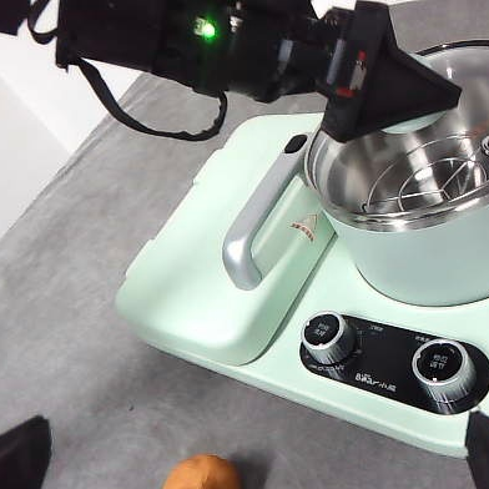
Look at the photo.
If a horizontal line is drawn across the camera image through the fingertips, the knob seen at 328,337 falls above it.
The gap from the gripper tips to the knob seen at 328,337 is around 26.5 cm.
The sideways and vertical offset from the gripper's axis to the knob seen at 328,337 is 4.9 cm right and 9.2 cm down.
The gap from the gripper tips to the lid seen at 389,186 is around 30.9 cm.
